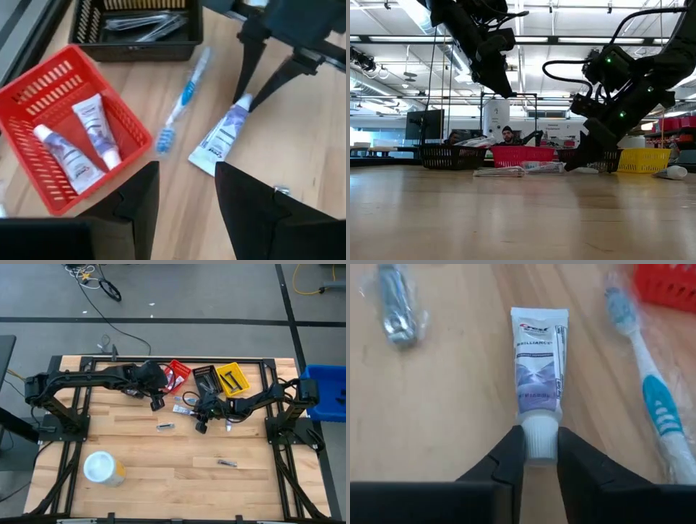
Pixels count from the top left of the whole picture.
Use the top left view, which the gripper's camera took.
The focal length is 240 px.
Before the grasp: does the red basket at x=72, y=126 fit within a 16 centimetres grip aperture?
yep
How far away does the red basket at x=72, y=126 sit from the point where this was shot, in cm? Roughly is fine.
29 centimetres
